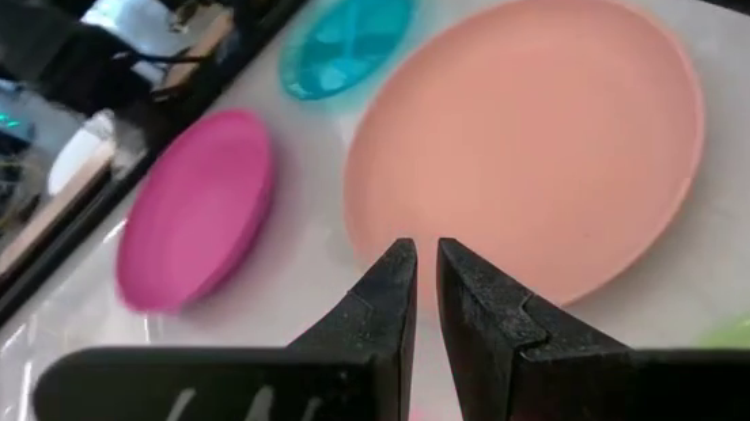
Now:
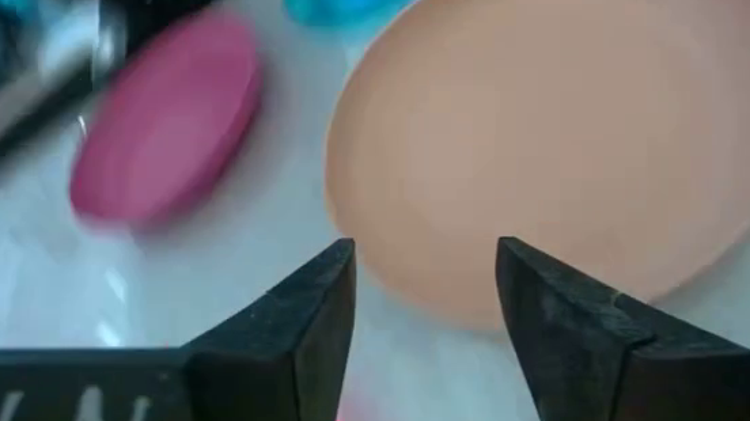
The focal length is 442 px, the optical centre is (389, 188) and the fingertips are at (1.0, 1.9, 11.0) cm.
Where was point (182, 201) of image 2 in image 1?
[224, 276]
